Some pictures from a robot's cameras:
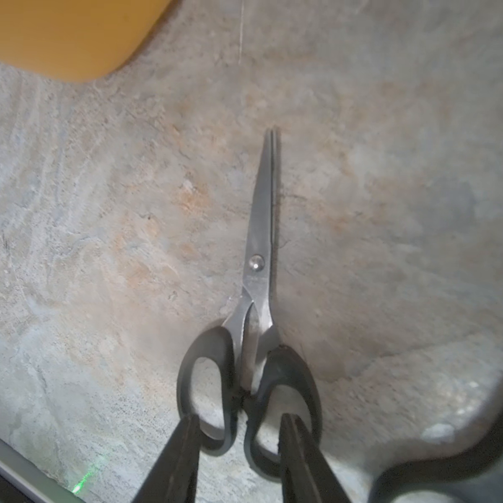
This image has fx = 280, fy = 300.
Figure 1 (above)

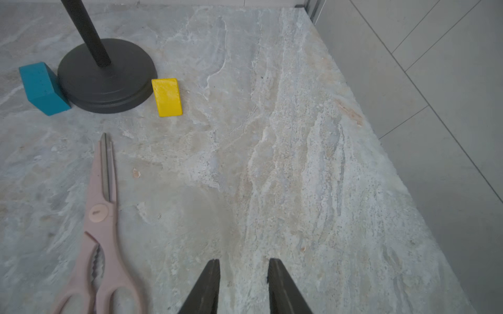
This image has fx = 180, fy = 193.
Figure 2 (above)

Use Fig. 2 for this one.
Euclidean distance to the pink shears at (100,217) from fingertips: 16.2 centimetres
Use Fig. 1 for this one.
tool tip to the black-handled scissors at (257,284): 4.3 centimetres
